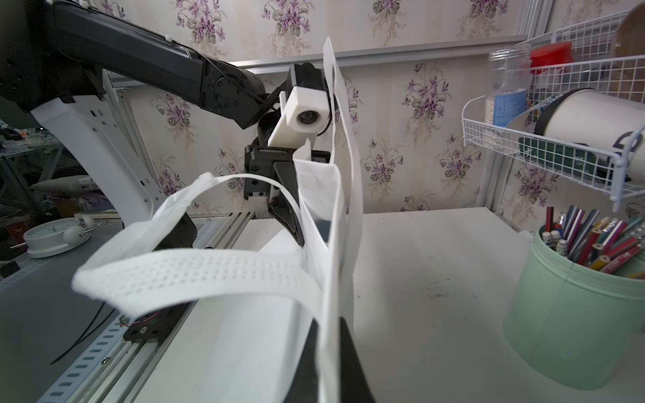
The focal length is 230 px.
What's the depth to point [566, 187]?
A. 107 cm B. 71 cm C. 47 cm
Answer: C
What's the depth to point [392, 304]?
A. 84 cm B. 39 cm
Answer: B
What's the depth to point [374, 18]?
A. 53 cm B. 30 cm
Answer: A
